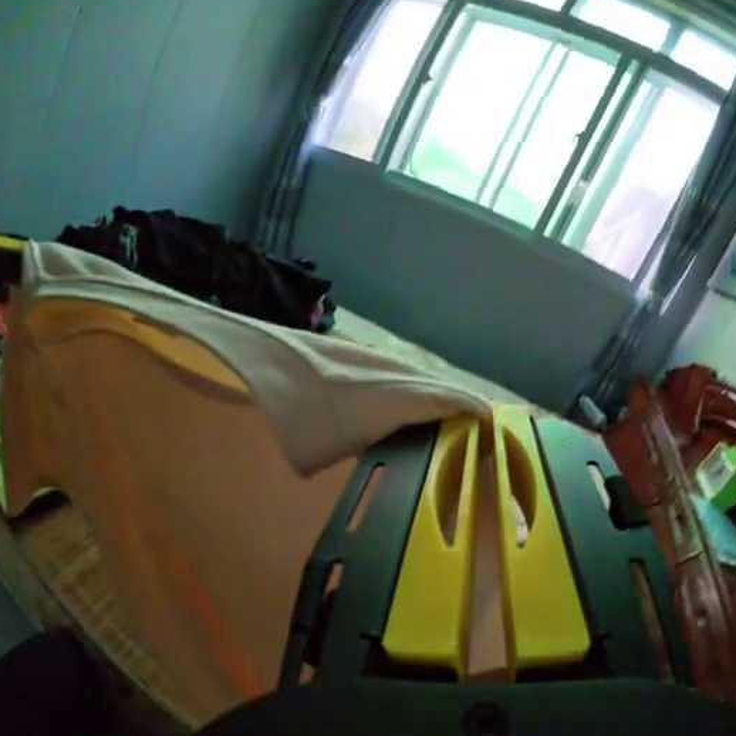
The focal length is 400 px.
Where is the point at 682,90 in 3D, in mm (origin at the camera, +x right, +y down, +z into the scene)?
(1558, -1678, 1442)

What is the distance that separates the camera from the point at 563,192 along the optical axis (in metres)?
2.016

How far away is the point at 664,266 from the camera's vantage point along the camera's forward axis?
172.4 centimetres

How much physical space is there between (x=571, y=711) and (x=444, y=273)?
2.464 m

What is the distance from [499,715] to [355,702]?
20 mm

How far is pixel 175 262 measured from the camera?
1.327 meters

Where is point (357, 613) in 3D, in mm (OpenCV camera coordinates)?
(-4, 43, 63)

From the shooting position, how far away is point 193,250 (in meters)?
1.346

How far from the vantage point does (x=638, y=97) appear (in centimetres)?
160.9

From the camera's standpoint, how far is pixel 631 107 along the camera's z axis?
5.414ft

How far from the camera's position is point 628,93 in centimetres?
162.3

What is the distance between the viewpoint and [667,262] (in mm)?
1707

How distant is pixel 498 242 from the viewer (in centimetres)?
216.3

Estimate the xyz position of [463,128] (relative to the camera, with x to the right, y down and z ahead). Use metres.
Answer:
(0.491, -1.506, 2.212)

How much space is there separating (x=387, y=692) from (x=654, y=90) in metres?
2.688

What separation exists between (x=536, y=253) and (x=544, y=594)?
2.318 meters

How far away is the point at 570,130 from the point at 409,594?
2.566 m
